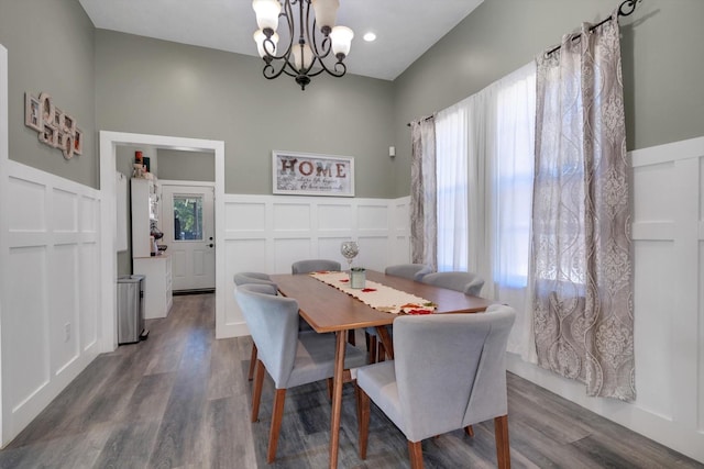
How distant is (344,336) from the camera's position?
147cm

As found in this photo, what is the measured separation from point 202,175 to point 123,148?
2030 mm

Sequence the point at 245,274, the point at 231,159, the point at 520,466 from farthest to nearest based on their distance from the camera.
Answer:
1. the point at 231,159
2. the point at 245,274
3. the point at 520,466

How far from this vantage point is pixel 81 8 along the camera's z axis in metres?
2.74

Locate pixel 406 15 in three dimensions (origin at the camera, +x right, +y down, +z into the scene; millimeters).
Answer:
(500, -2010, 2910)

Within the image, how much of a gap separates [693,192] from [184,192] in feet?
21.4

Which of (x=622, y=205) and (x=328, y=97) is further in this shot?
(x=328, y=97)

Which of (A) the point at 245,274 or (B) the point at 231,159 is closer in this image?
(A) the point at 245,274

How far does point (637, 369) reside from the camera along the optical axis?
176 centimetres

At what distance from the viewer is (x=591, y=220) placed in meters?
1.83

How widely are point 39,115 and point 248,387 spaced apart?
7.43ft

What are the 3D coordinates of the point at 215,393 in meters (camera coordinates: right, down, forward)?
(-0.96, 1.11, 2.21)

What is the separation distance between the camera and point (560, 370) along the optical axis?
2027 mm

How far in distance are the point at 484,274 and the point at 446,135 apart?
4.68ft

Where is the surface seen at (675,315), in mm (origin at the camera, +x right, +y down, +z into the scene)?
(1644, 413, 1608)

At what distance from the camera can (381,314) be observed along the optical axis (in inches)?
58.5

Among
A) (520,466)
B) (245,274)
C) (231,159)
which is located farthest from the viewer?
(231,159)

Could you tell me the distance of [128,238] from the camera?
4.10 meters

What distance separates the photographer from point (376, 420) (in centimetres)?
189

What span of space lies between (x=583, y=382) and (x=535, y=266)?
76 cm

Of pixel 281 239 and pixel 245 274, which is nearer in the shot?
pixel 245 274

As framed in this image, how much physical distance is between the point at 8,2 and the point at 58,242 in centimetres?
143

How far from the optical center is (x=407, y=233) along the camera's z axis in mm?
3854
